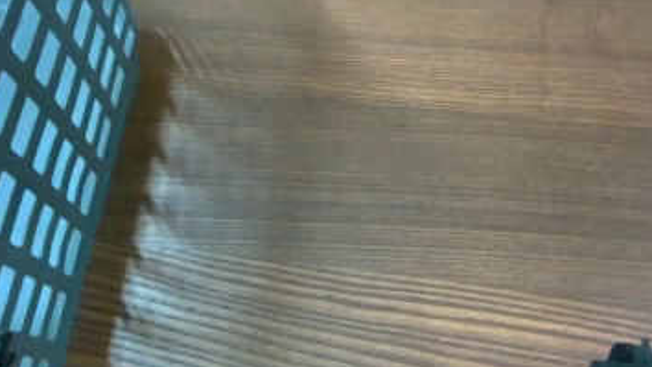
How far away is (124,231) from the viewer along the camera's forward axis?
0.397 meters

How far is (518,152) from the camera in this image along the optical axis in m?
0.400

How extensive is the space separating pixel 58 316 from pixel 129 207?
3.63 inches

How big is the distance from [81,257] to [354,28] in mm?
248

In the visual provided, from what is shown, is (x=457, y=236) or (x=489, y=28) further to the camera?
(x=489, y=28)

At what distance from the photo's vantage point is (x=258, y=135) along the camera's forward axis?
0.416 metres

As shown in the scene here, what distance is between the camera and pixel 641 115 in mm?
404

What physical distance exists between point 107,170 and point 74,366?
124mm

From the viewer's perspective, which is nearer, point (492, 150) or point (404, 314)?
point (404, 314)

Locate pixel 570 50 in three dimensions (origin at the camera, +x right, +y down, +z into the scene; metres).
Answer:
(0.172, -0.094, 0.425)

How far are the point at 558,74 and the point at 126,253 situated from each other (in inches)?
12.57

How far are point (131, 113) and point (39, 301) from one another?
0.167 metres

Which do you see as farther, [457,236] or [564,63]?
[564,63]

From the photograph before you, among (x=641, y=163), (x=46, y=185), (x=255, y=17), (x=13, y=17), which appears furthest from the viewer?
(x=255, y=17)

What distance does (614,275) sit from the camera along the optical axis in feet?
1.211

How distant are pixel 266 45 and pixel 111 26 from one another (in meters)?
0.123

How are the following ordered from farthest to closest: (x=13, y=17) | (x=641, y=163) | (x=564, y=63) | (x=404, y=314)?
(x=564, y=63) → (x=641, y=163) → (x=404, y=314) → (x=13, y=17)

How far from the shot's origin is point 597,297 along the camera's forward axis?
0.365 m

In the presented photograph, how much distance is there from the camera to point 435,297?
1.216 ft

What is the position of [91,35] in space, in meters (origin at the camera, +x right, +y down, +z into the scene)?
(-0.131, -0.082, 0.326)

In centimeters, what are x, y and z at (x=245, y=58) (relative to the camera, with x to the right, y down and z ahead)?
(-6.0, -9.3, 43.9)

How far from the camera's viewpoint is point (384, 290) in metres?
0.374

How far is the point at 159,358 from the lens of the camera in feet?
1.205
